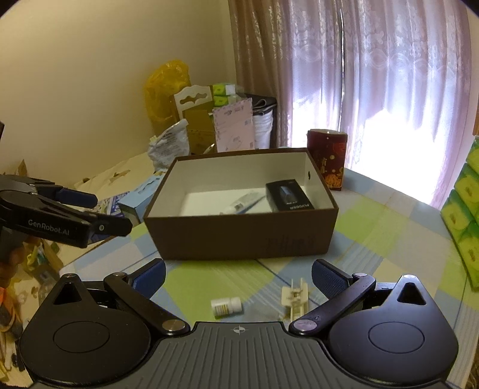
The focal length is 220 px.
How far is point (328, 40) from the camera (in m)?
1.06
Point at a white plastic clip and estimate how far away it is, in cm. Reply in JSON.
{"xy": [295, 294], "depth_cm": 31.6}
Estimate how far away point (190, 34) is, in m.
1.44
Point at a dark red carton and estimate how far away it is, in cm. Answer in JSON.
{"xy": [327, 158], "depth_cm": 51.5}
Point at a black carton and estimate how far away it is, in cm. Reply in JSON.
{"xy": [289, 194], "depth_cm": 50.4}
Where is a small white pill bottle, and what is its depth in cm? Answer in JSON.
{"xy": [226, 305], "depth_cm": 32.7}
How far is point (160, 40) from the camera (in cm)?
131.2
